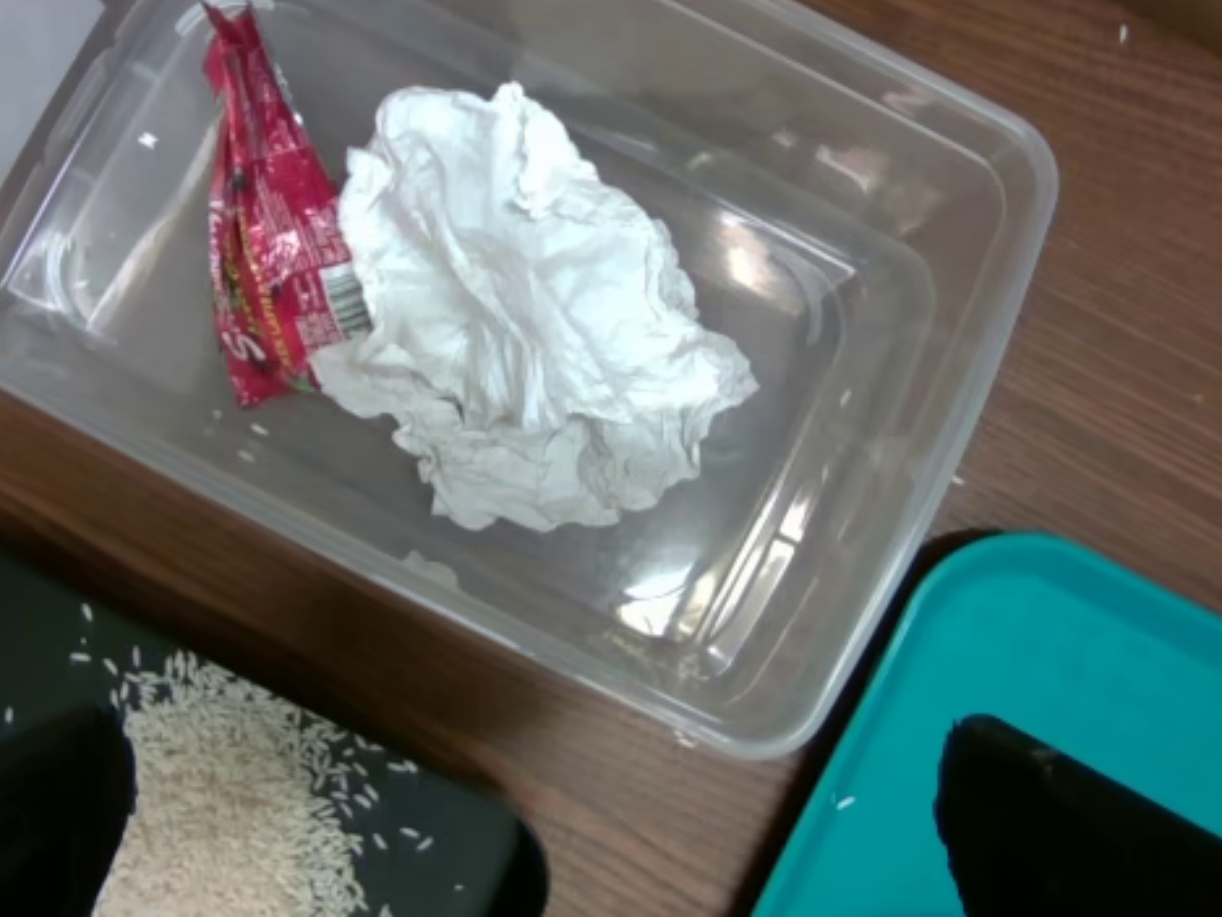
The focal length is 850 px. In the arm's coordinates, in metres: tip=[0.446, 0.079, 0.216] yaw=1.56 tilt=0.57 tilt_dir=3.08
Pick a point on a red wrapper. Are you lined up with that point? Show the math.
Red wrapper: at (283, 275)
Going straight down, the gripper lands at: (514, 634)
Offset right in the image ≈ -0.083 m
Offset up in the image ≈ 0.116 m
Image right, in the arm's axes = (cos(yaw), sin(yaw)) = (cos(1.56), sin(1.56)) = (0.011, 1.000)
Image up, in the arm's axes = (-sin(yaw), cos(yaw)) = (-1.000, 0.011)
Move = offset right · image right + offset up · image up = -0.083 · (0.011, 1.000) + 0.116 · (-1.000, 0.011) = (-0.117, -0.082) m
New position = tip + move = (0.446, 0.079) + (-0.117, -0.082) = (0.329, -0.003) m
Length of the move = √((-0.117)² + (-0.082)²) = 0.143 m
Lined up (within 0.02 m)? 0.143 ≥ 0.02, so no
